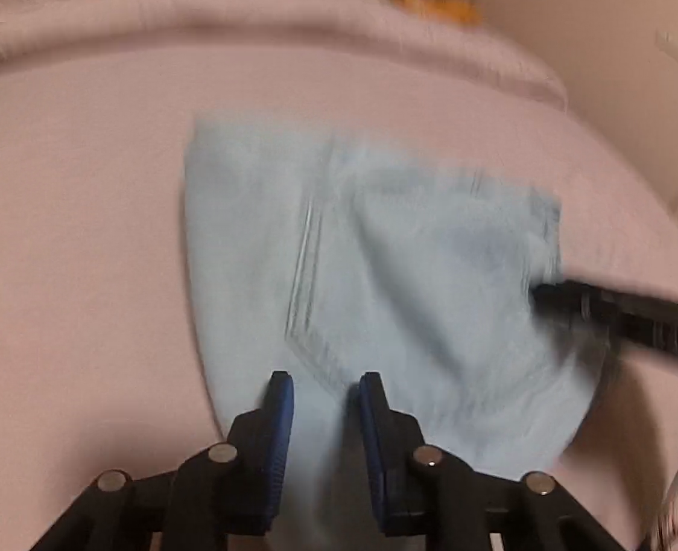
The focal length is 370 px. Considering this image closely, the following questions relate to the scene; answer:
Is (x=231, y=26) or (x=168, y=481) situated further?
(x=231, y=26)

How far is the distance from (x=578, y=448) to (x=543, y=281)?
9.7 cm

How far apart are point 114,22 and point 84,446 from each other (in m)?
0.464

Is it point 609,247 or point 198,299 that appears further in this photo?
point 609,247

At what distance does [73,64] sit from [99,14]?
0.258 ft

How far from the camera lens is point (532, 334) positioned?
0.537ft

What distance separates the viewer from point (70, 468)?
0.093m

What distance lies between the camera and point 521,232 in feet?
0.648

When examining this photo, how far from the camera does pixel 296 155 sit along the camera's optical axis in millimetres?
177

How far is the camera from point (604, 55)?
82.7 centimetres

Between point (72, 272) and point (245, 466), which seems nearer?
point (245, 466)

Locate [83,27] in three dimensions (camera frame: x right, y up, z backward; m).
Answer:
(-0.307, 0.306, -0.287)

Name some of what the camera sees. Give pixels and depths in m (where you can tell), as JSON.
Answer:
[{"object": "wall", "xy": [633, 47]}, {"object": "pink bed sheet", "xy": [29, 271], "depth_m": 0.134}, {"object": "rolled duvet", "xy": [270, 29], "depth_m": 0.411}]

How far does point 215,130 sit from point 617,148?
1.263m

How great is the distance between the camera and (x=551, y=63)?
1.022 metres

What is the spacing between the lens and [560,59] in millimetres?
983

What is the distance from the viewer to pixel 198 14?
0.355 meters

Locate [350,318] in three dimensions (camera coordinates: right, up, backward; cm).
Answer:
(0.4, -1.7, -14.5)
